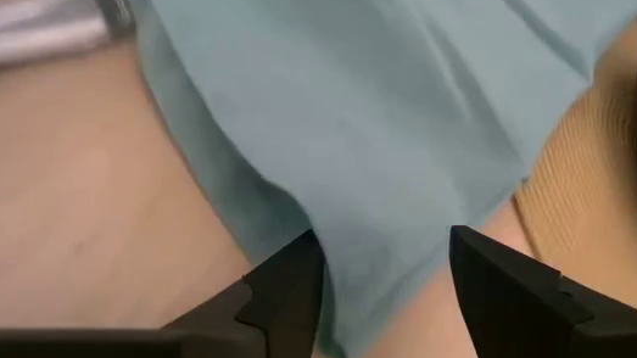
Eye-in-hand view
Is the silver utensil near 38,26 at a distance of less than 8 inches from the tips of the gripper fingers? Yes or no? yes
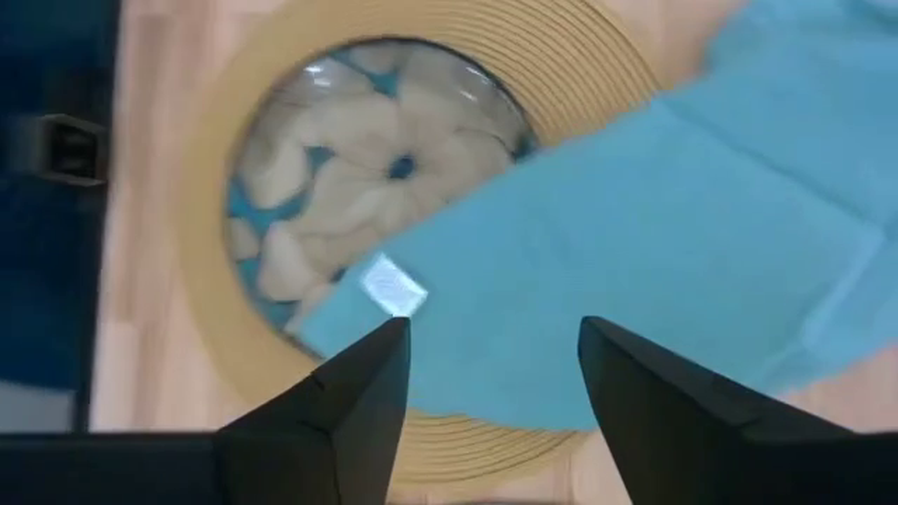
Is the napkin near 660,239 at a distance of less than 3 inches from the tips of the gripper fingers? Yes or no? no
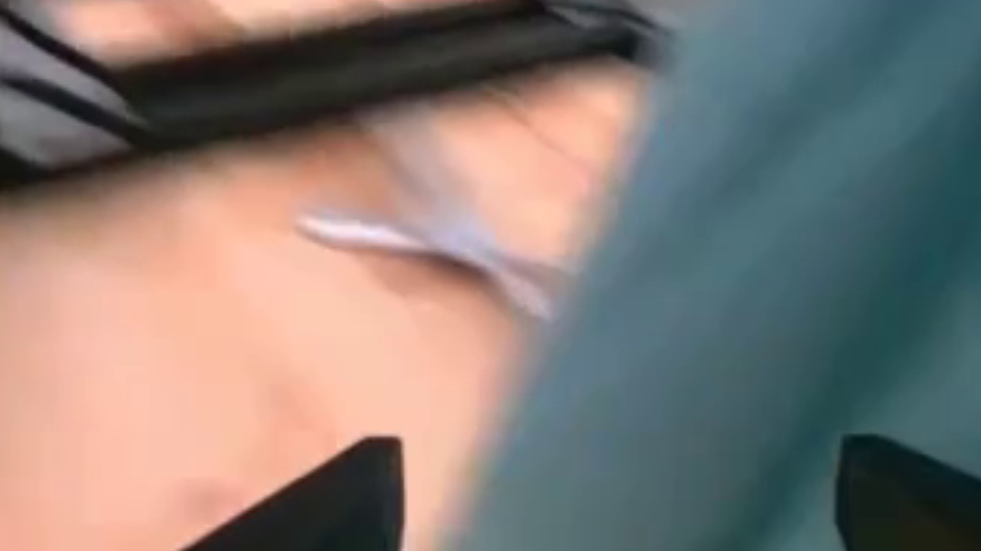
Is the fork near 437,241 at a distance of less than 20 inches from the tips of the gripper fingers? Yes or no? yes
